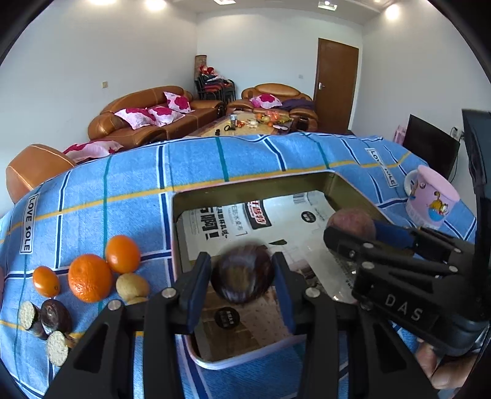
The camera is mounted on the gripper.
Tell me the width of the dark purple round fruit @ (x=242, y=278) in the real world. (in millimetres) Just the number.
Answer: 39
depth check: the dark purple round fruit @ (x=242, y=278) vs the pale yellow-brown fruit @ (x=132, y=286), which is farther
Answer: pale yellow-brown fruit
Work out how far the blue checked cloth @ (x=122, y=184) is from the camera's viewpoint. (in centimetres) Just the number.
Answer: 19.9
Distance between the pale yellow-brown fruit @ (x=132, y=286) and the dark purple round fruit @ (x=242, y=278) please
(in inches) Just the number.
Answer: 3.7
